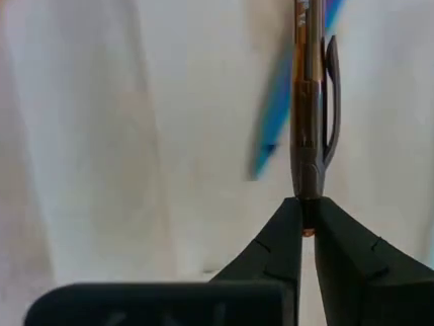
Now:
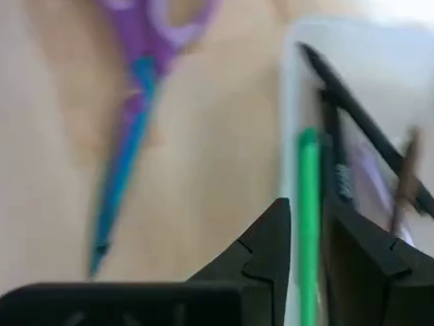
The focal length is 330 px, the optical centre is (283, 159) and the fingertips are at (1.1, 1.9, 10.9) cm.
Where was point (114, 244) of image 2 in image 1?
[281, 146]
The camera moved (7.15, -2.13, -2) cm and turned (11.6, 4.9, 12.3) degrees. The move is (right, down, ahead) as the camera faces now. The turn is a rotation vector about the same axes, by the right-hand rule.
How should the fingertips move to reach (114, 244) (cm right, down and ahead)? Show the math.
In image 1: (281, 146)
Lens distortion: small
With the camera's turn undone = (281, 146) rotated by (-11.6, -4.9, -12.3) degrees = (257, 217)
Shift in x = 257 - 114 = 143 px
Pixels from centre = 257 - 283 = -26 px
Depth = (focal length * move right - pixels from centre * move ahead) / shift = (330 * 7.15 - (-26) * (-2)) / 143 = (2359.5 - 52) / 143 = 2307.5 / 143 = 16.1 cm
Right of the camera = (x - centre x) * depth / focal length = (114 - 283) * 16.1 / 330 = -8.2 cm
Down from the camera = (y - centre y) * depth / focal length = (244 - 159) * 16.1 / 330 = 4.1 cm
From the fingertips = (right, down, depth) - fingertips = (-8.2, 4.1, 16.1) - (1.1, 1.9, 10.9) = (-9.3, 2.2, 5.2) cm
If I closed now, would that point be between the fingertips? no
